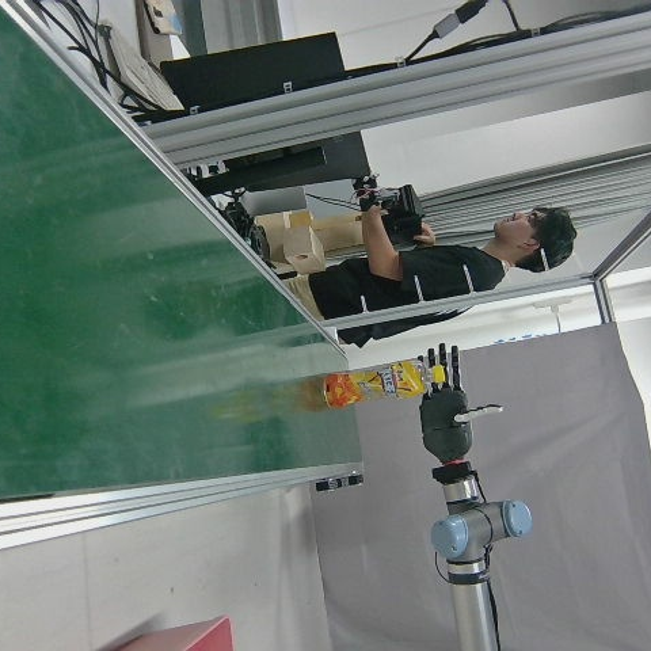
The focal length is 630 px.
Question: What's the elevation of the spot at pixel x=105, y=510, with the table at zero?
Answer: 0 millimetres.

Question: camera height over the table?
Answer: 177 millimetres.

